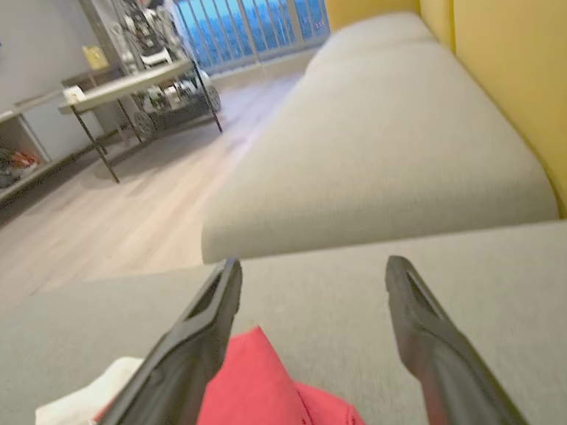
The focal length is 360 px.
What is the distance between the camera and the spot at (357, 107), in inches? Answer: 32.5 in
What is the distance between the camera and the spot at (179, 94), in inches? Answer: 119.1 in
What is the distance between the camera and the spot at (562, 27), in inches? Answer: 18.8 in
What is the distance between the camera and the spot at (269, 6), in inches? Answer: 142.6 in
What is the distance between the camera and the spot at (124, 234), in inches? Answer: 60.5 in
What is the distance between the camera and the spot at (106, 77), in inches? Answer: 116.1 in
